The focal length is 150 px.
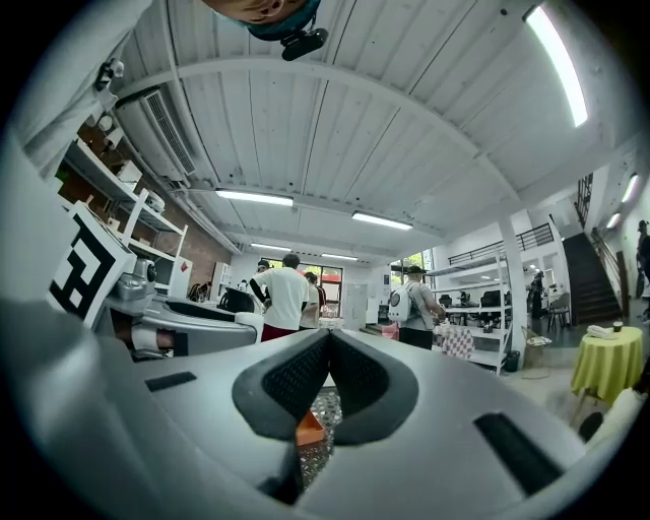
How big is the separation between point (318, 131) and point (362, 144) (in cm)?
53.8

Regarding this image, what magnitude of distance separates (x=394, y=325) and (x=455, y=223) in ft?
8.894

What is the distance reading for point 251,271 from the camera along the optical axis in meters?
5.323

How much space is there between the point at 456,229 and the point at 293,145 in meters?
3.701

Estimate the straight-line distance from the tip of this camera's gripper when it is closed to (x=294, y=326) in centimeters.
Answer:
161.8

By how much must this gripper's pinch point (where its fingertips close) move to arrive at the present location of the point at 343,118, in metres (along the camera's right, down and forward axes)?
(0.180, -1.513, 1.180)

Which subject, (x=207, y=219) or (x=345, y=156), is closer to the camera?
(x=345, y=156)

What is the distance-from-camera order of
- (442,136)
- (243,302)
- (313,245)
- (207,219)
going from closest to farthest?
(243,302)
(442,136)
(207,219)
(313,245)

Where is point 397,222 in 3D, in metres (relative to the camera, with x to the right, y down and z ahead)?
(1.211, -0.584, 2.475)

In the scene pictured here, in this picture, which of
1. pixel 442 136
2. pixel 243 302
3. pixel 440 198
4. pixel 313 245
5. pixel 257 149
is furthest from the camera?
pixel 313 245

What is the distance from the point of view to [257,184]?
2.410 metres

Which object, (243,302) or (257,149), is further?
(257,149)

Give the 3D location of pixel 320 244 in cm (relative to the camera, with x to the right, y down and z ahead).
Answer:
(-20.8, -37.9, 460.5)

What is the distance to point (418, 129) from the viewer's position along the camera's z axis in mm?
1236

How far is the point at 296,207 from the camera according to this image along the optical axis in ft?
10.065

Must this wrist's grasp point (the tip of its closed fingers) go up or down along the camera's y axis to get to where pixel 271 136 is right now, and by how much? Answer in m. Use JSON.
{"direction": "up", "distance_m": 1.530}

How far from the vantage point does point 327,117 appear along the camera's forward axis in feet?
4.234

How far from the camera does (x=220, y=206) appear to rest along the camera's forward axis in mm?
3168

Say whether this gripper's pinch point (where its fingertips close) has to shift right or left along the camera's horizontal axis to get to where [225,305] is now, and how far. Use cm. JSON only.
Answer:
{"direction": "left", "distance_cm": 67.6}

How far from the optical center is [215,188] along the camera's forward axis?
1917mm

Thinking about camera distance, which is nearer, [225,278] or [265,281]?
[265,281]

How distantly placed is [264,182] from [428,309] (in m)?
3.081

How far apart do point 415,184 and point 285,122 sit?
1991 mm

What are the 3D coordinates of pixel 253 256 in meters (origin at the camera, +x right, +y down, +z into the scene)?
(-2.802, -0.012, 5.481)

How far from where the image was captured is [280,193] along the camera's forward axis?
2.575 m

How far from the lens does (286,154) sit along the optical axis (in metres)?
1.819

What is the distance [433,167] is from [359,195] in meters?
1.244
